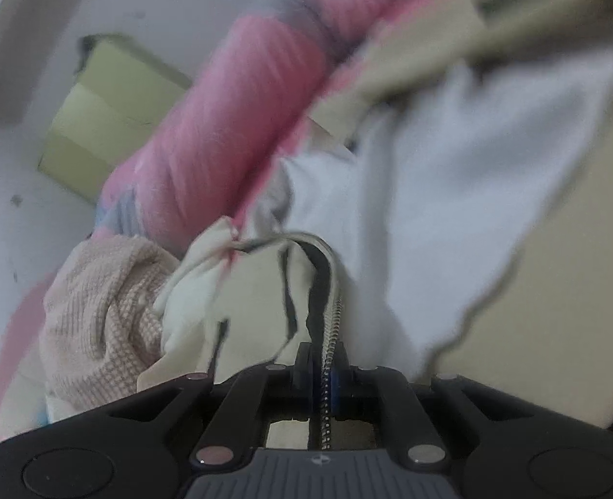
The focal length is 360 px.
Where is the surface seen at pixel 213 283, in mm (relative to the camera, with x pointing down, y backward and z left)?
(56, -588, 154)

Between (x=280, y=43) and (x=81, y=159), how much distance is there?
1904 millimetres

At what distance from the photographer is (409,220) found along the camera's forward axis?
0.246 metres

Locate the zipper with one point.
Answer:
(332,319)

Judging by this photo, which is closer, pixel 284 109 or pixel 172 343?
pixel 172 343

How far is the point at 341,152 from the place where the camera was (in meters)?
0.447

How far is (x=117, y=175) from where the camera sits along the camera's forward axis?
104.6 centimetres

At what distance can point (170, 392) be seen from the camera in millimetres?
84

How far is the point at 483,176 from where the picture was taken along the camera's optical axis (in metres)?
0.192

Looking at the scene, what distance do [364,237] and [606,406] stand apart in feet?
0.632

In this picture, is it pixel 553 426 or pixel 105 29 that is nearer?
pixel 553 426

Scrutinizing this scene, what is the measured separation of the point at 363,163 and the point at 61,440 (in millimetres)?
306

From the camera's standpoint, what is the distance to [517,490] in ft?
0.146

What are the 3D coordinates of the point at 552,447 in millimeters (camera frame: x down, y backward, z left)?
(39, -53, -49)

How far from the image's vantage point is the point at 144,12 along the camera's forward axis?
1.927 metres

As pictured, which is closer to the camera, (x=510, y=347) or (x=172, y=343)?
(x=510, y=347)

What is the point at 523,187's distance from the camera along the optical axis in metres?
0.164

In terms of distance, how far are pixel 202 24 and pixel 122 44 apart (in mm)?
545
